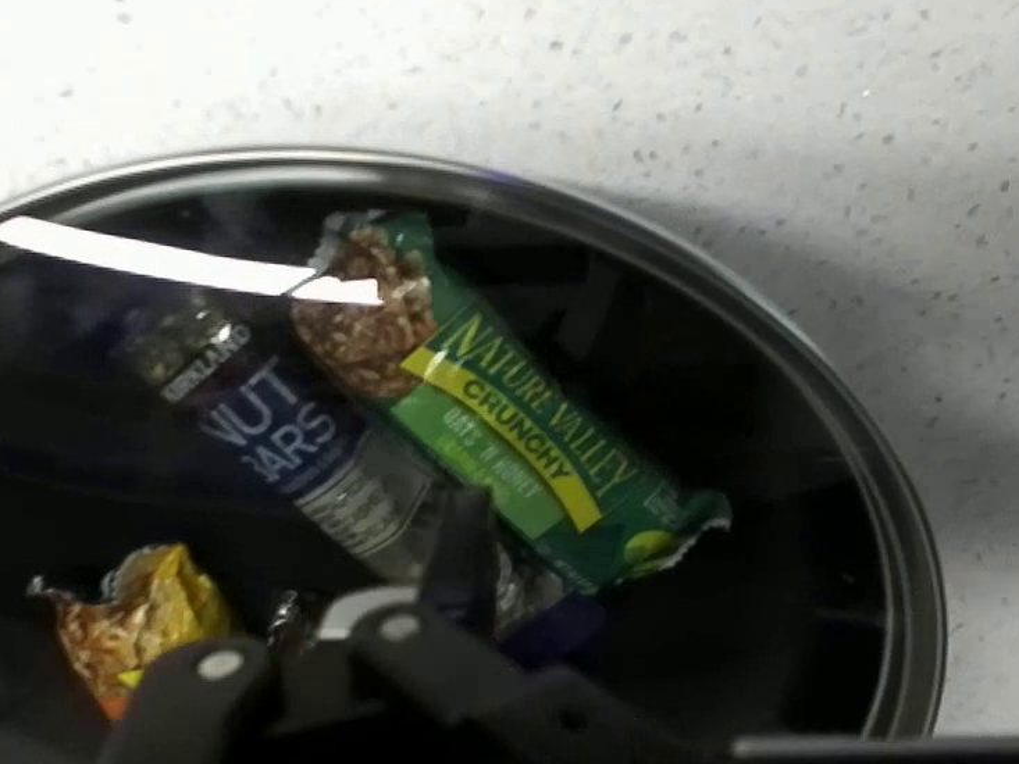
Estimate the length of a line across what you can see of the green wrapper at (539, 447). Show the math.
Real size ≈ 12.5 cm
Edge pixels: (322, 243), (666, 565)
Size in pixels = √((666 − 322)² + (565 − 243)²) = 471 px
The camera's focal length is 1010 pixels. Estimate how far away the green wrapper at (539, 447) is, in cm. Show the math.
Distance = focal length × real size / size in pixels = 1010 × 12.5 / 471 = 26.8 cm
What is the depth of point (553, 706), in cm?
9.3
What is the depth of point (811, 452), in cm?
27.9
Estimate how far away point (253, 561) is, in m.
0.295
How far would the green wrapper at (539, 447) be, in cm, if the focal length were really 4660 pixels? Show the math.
Distance = focal length × real size / size in pixels = 4660 × 12.5 / 471 = 123.7 cm
